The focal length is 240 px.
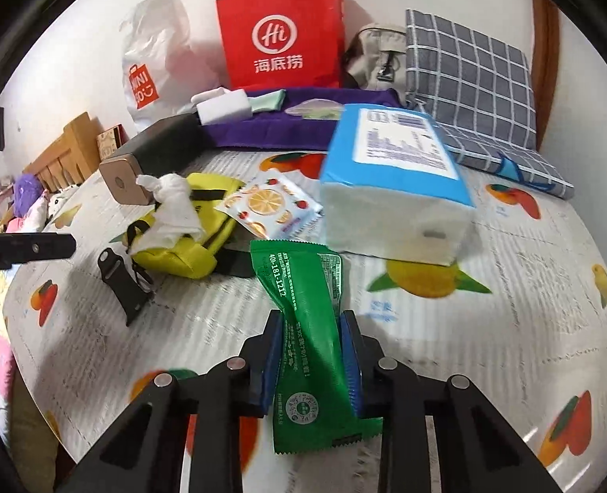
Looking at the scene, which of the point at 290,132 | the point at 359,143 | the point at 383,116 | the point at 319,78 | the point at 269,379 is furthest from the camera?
the point at 319,78

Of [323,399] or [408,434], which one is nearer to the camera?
[408,434]

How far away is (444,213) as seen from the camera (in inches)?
4.52

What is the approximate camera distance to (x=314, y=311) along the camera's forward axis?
4.52 inches

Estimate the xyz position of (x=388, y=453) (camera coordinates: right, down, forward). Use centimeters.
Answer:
(2.0, 4.9, 3.9)

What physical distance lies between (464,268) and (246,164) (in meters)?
0.238

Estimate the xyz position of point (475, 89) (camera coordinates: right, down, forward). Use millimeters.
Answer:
(278, -264, 259)

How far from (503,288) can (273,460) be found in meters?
0.177

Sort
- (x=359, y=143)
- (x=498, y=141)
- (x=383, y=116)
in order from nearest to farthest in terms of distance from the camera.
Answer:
(x=359, y=143) < (x=383, y=116) < (x=498, y=141)

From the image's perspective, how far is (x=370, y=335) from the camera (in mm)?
120

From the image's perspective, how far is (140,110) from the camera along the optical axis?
15.51 inches

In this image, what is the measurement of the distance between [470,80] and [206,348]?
48.1 cm

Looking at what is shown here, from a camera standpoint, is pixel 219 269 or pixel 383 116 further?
pixel 383 116

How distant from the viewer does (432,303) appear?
0.420ft

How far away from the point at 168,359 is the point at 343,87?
490 mm

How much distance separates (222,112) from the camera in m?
0.316

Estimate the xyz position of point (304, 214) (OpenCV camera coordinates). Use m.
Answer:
(0.001, -0.025, 0.189)

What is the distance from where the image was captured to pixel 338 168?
0.424ft

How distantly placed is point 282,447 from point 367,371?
0.054 meters

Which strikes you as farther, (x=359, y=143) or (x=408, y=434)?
(x=359, y=143)

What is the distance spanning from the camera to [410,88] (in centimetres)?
28.8

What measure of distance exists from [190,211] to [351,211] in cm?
10.2

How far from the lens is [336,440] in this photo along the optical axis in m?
0.079
